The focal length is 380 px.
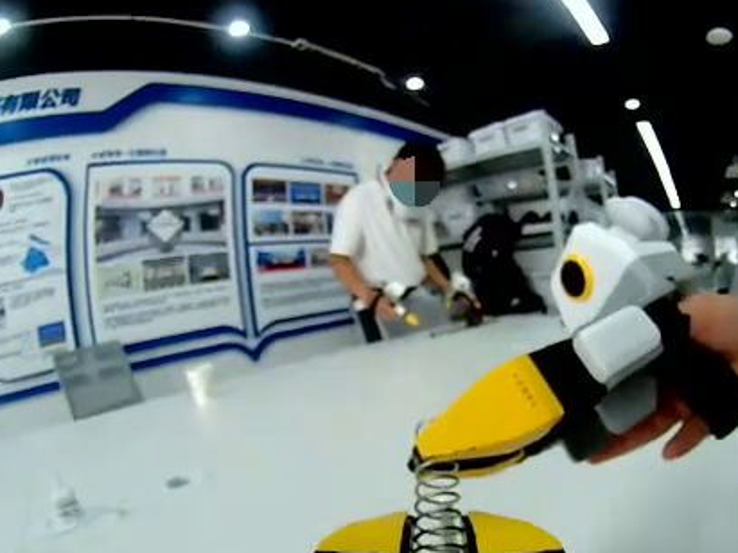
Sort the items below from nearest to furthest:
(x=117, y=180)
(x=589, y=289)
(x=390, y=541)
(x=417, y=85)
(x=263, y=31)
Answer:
(x=390, y=541) → (x=589, y=289) → (x=117, y=180) → (x=263, y=31) → (x=417, y=85)

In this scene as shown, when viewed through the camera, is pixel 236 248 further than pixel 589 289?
Yes

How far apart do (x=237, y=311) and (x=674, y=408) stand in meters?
2.370

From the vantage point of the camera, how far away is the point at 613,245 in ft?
0.546

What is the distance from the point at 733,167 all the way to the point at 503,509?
6430 mm

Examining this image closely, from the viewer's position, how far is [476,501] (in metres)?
0.313

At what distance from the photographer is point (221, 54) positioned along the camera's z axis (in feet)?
7.309

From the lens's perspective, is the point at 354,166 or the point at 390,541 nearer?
the point at 390,541

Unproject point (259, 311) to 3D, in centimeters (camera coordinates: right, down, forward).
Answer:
(-71.1, 20.8, 239.5)

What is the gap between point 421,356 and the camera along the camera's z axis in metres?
1.090

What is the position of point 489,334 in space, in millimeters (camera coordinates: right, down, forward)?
(433, 207, 1316)

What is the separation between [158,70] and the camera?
1.934m

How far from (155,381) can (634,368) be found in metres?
2.293

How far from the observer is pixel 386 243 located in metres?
1.647

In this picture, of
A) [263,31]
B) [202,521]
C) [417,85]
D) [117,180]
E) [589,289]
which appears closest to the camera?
[589,289]

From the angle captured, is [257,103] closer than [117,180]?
No

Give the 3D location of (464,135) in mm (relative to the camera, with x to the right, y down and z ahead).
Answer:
(1015, -1627, 4037)

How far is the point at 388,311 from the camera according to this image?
4.842 ft

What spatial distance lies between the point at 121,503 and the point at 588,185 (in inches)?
151.58

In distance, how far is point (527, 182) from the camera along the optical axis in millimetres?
3646

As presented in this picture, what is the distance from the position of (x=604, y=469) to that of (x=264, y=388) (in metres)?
0.815

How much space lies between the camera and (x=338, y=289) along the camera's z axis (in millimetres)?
2835

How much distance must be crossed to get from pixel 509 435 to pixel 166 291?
2246mm
